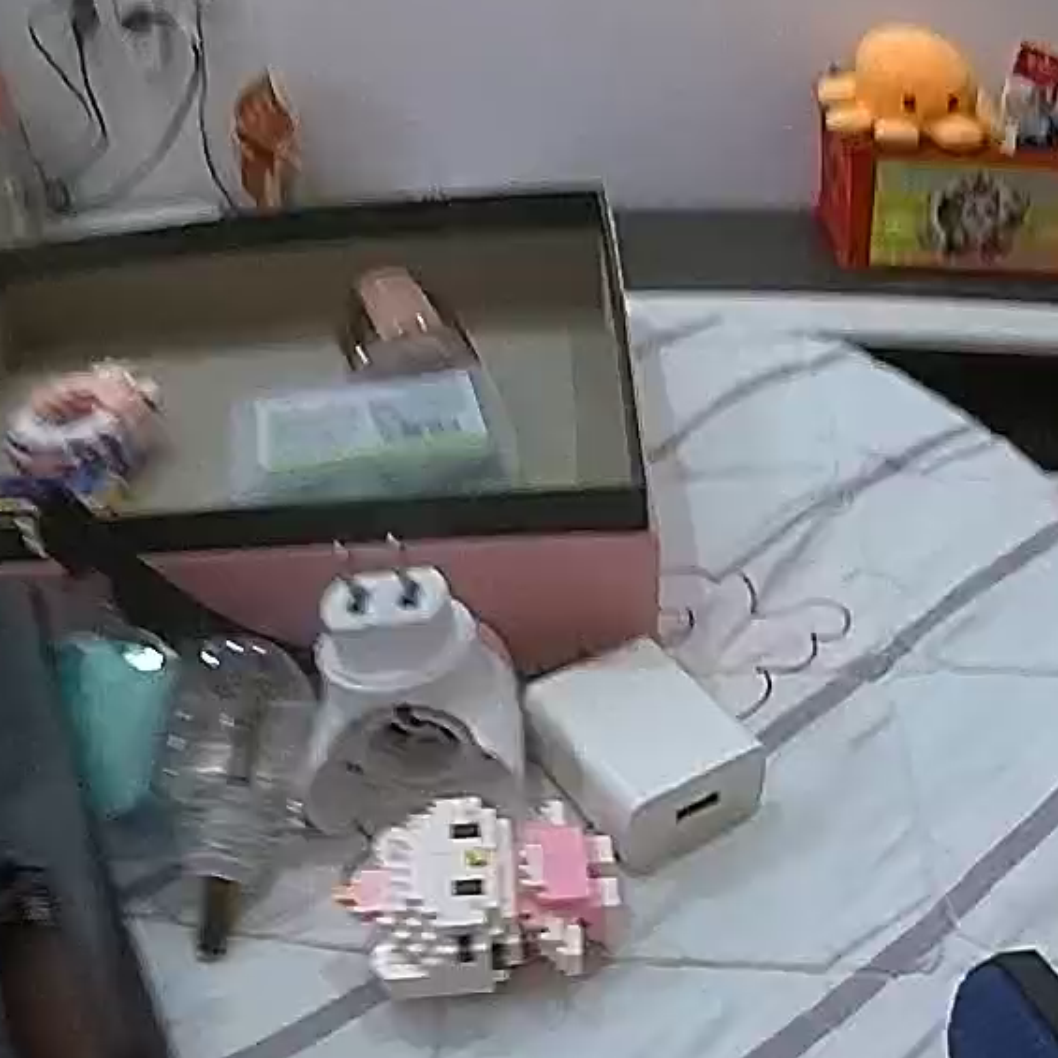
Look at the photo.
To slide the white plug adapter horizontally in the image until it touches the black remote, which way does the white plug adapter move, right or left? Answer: Left
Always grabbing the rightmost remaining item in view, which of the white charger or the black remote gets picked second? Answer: The black remote
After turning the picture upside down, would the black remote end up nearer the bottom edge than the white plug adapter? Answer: No
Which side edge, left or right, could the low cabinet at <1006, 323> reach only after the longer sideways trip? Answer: Left
